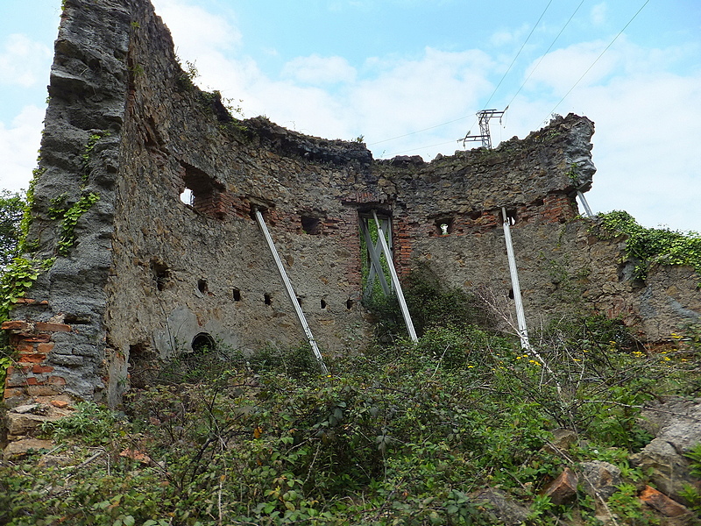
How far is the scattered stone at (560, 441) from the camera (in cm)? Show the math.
Edges: (542, 448), (577, 435)
True size ~ 24.4 cm
Size in pixels = sqrt((577 - 542)**2 + (448 - 435)**2) = 37 px
Focal length ~ 510 px
Distance from the camera = focal length * true size / size in pixels = 510 * 24.4 / 37 = 336.3 cm
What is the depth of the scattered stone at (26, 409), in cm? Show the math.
Edges: (11, 410), (38, 406)
True size ~ 20.8 cm
Size in pixels = sqrt((38 - 11)**2 + (410 - 406)**2) = 27 px
Distance from the camera = focal length * true size / size in pixels = 510 * 20.8 / 27 = 392.9 cm
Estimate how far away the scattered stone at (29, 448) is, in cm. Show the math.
Edges: (3, 453), (52, 440)
True size ~ 35.2 cm
Size in pixels = sqrt((52 - 3)**2 + (453 - 440)**2) = 51 px
Distance from the camera = focal length * true size / size in pixels = 510 * 35.2 / 51 = 352.0 cm
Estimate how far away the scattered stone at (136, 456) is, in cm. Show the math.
Edges: (122, 450), (152, 461)
True size ~ 23.0 cm
Size in pixels = sqrt((152 - 122)**2 + (461 - 450)**2) = 32 px
Distance from the camera = focal length * true size / size in pixels = 510 * 23.0 / 32 = 366.6 cm
